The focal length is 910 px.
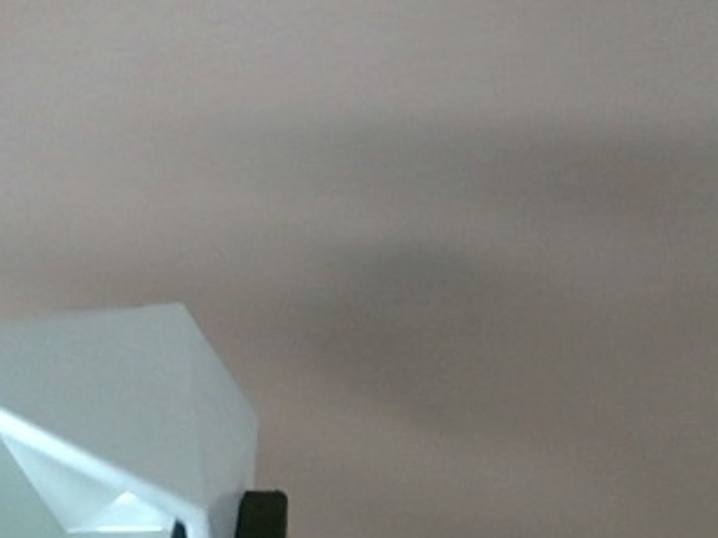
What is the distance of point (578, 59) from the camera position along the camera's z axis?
0.353 m

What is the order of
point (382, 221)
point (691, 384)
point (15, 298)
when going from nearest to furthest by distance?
point (691, 384) < point (382, 221) < point (15, 298)

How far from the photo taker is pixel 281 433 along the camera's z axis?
462mm

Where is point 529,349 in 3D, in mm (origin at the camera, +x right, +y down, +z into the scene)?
(70, 33, 385)

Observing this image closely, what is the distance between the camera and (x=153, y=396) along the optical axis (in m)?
0.159

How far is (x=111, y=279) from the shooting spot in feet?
1.681

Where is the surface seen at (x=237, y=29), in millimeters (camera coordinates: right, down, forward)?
(-60, -118, 436)

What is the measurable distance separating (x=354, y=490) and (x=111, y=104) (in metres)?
0.244

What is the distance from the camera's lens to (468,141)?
38.2cm

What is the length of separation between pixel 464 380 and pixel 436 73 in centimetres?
13.3

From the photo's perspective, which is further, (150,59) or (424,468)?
(150,59)

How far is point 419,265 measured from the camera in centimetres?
40.4

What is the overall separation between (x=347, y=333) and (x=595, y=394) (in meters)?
0.117

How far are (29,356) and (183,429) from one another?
0.102 ft

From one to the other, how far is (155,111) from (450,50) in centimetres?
17.4

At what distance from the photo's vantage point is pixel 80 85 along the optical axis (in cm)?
50.1

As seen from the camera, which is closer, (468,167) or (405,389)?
(468,167)

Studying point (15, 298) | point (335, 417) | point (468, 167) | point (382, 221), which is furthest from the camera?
point (15, 298)

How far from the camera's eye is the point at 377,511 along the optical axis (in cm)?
43.9

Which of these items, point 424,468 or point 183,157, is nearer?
point 424,468

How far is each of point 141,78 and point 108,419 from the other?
1.179 ft

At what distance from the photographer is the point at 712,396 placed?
0.351 m

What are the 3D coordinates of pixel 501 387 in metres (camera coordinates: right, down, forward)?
(0.060, 0.050, 0.394)
